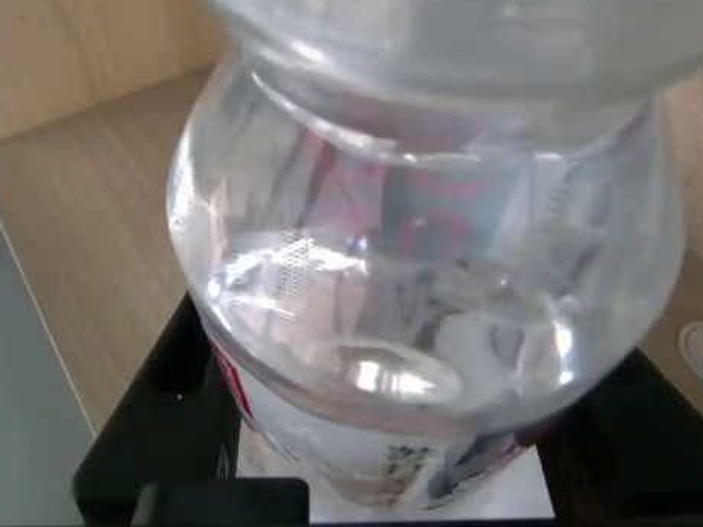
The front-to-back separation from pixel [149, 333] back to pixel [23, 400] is 73 cm.
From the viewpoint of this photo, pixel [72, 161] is 51 cm away.
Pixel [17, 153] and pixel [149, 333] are 29 cm apart.
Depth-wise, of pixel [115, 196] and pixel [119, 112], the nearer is pixel [115, 196].
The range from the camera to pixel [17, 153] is 51 cm.
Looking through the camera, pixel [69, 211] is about 46 cm away.
